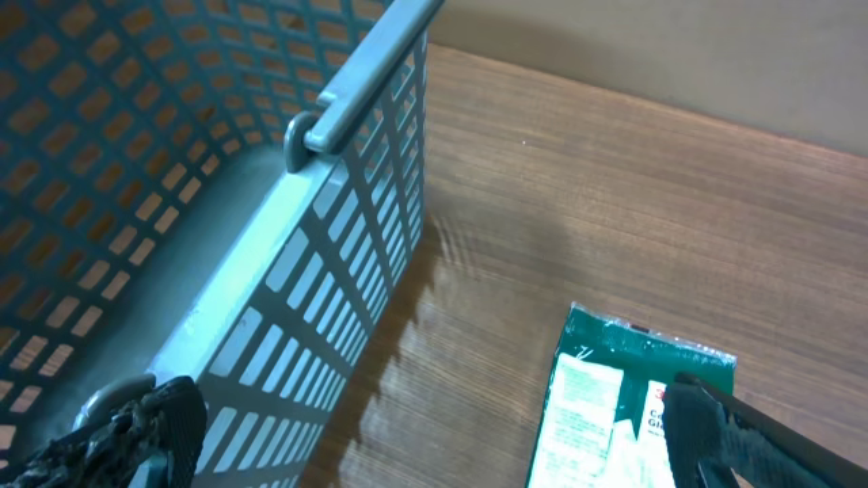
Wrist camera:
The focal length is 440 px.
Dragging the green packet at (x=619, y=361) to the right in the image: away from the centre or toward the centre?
away from the centre
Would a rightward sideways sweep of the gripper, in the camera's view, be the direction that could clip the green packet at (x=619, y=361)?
yes
